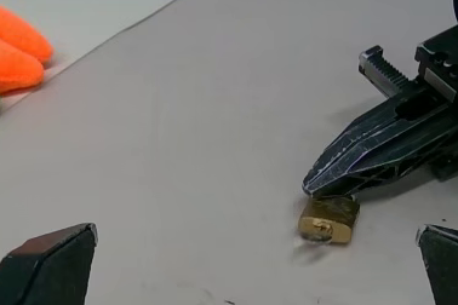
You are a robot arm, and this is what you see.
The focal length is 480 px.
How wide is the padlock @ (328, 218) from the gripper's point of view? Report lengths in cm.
2.3 centimetres
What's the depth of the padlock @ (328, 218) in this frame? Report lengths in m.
0.207 metres
